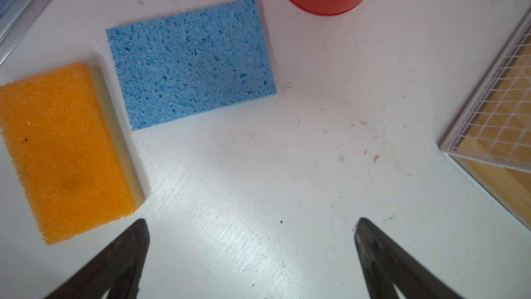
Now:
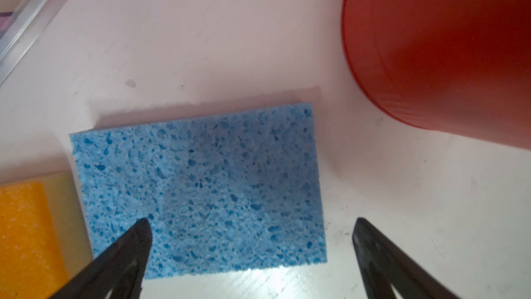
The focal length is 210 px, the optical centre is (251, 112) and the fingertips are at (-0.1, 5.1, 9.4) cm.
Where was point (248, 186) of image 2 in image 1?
[224, 50]
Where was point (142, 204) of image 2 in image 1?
[158, 70]
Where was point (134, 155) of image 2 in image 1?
[150, 38]
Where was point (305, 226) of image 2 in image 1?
[261, 71]
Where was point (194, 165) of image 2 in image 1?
[190, 40]
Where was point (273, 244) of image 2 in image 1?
[244, 85]
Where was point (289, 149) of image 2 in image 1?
[246, 25]
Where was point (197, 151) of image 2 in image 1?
[191, 31]
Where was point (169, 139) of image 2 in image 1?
[173, 25]
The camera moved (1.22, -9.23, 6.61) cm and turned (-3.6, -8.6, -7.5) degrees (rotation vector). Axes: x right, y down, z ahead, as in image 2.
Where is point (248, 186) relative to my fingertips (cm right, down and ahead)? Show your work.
Same point in image 1: (224, 50)
Lens distortion: small, but non-square pixels can throw off triangulation
Estimated depth ≈ 10.3 cm
Right of the camera ≈ -0.1 cm
Down from the camera ≈ 3.4 cm
Offset = (right, down, depth) − fingertips = (-0.1, 3.4, 10.3) − (-0.1, 5.1, 9.4) = (0.0, -1.7, 0.9) cm
Would the fingertips close on that exact spot? no
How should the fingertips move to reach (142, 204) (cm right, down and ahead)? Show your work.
Same point in image 1: (158, 70)
Lens distortion: small
Without the rotation = (158, 70) rotated by (3.6, 8.6, 7.5) degrees = (199, 49)
Parallax in y = 49 − 204 = -155 px
Pixels from centre = 49 − 112 = -63 px
Depth = (focal length × move down − pixels from centre × move ahead) ÷ parallax = (210 × (-9.23) − (-63) × 6.61) ÷ (-155) = (-1938.3 − (-416.43)) ÷ (-155) = -1521.87 ÷ (-155) = 9.8 cm
Right of the camera ≈ -5.1 cm
Down from the camera ≈ 4.0 cm
Offset = (right, down, depth) − fingertips = (-5.1, 4.0, 9.8) − (-0.1, 5.1, 9.4) = (-5.0, -1.1, 0.4) cm
Would the fingertips close on that exact spot? no
